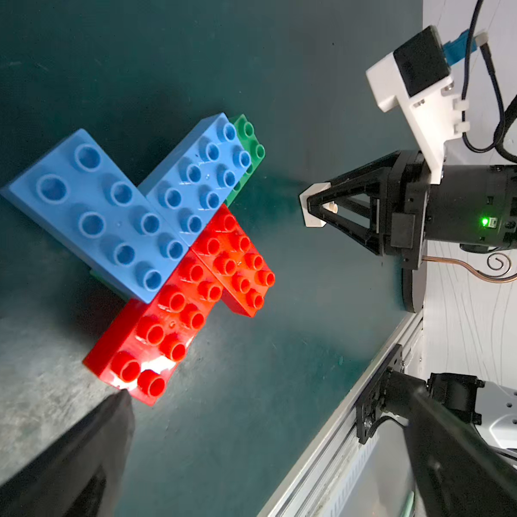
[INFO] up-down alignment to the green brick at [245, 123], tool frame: 74 mm up.
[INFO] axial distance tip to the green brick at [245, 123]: 130 mm.
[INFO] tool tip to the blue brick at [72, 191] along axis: 39 mm.
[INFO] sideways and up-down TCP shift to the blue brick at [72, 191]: 71 mm to the left / 60 mm up.
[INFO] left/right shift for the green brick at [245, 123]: 16 mm to the left.
